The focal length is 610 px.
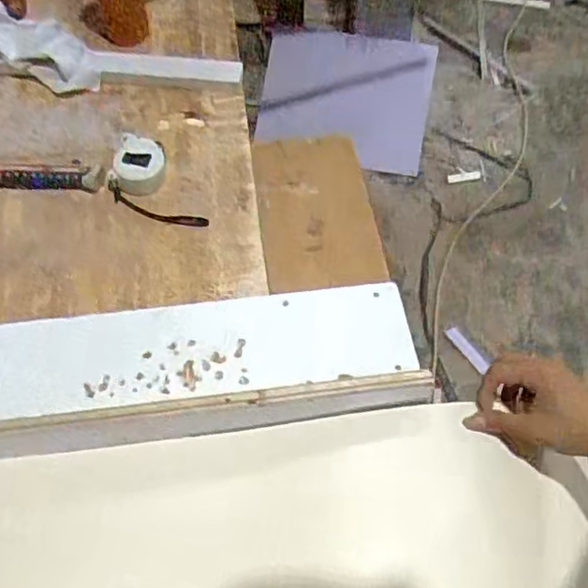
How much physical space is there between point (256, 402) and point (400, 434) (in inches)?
5.88

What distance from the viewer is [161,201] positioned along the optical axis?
746 millimetres

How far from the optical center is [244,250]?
723mm

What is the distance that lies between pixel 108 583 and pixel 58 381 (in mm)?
196

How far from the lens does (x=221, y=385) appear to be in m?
0.60

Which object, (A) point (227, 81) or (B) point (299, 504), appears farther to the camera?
(A) point (227, 81)

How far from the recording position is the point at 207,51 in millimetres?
945

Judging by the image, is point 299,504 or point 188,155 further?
point 188,155

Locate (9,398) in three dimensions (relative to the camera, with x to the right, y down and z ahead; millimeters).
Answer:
(-277, 102, 597)

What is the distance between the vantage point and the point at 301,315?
658mm

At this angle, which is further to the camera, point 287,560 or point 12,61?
point 12,61

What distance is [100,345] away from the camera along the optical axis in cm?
62.4

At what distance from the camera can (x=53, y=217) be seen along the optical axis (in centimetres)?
75.2

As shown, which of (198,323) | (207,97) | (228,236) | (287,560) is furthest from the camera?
(207,97)

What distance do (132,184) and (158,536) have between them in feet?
1.36

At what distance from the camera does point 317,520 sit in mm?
587

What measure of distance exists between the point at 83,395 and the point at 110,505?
0.11m

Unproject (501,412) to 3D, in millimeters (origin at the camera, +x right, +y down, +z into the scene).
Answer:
(193, 110, 566)

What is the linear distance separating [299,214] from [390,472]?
32.9 cm

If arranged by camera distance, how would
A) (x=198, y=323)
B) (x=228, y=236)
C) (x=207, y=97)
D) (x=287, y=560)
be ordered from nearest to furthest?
(x=287, y=560)
(x=198, y=323)
(x=228, y=236)
(x=207, y=97)

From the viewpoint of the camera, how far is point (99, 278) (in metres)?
0.70

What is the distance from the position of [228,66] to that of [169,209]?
0.27m

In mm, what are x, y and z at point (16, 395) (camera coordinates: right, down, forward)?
(-272, 100, 599)
